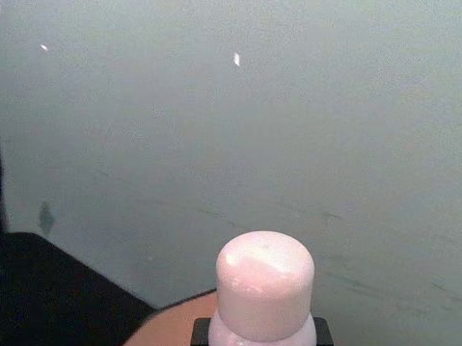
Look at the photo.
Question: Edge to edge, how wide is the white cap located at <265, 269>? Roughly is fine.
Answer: About 3 cm.

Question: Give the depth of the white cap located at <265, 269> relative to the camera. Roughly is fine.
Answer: Maybe 12 cm.

